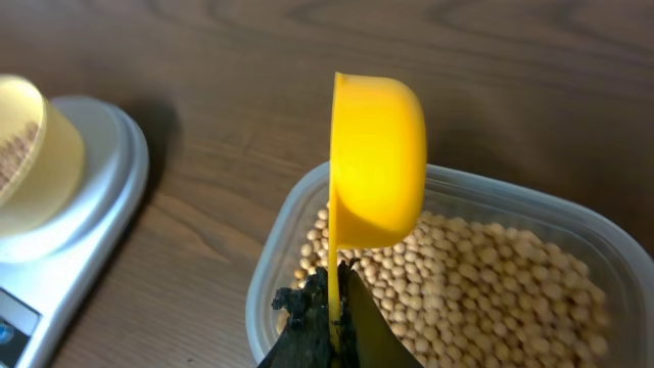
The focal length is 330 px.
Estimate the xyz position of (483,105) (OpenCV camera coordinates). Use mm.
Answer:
(121, -58, 249)

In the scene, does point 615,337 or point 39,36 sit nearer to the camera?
point 615,337

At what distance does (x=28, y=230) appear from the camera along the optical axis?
0.23 metres

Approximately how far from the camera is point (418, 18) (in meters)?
0.30

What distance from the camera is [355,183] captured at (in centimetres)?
9.7

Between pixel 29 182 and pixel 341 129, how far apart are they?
21.5 centimetres

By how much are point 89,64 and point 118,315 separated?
0.28m

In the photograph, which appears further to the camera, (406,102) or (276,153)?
(276,153)

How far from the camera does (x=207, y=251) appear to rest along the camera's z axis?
0.803 feet

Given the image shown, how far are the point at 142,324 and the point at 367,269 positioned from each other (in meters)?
0.17

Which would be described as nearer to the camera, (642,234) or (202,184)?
(642,234)

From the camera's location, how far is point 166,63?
1.115ft

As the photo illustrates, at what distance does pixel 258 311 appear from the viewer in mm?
150

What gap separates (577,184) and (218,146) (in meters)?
0.27

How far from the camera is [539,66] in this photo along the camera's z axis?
9.96 inches

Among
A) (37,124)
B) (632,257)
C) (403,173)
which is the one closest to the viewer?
(403,173)

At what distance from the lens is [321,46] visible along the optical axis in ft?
1.00

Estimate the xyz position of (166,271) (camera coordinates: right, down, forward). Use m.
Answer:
(-0.117, 0.066, 0.245)

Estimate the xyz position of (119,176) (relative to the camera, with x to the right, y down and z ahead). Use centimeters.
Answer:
(-15.5, -0.5, 25.0)

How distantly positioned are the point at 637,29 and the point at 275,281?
1.053ft

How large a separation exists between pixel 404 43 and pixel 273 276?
23.1 cm

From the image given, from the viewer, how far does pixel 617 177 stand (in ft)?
0.69

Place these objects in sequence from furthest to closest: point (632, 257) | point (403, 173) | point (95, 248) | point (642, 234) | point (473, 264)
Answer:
point (95, 248)
point (642, 234)
point (473, 264)
point (632, 257)
point (403, 173)
